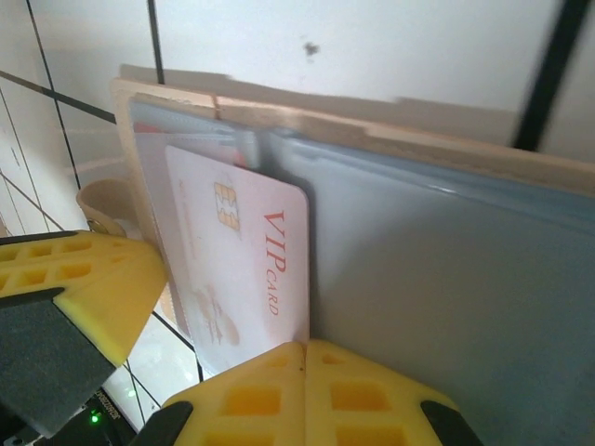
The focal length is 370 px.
Could you estimate how far the VIP card seen at [232, 260] is from the camera? -> approximately 0.103 m
The point at [181, 345] and the point at [290, 189]: which one is nearer to the camera? -> the point at [290, 189]
How far is the point at [429, 103] to the VIP card seen at [232, 260]? -> approximately 0.065 m
From where this photo was taken, how far away is the point at [429, 103]? -> approximately 0.060 m
Distance of the point at [526, 433] from camera < 0.03 m? -> no
Let me check the distance from the point at [97, 353] to the point at [305, 360]. -> approximately 0.083 m
What's the distance from my viewpoint to the point at [305, 360]? -> approximately 0.079 m
The point at [97, 353] — depth? -> approximately 0.123 m
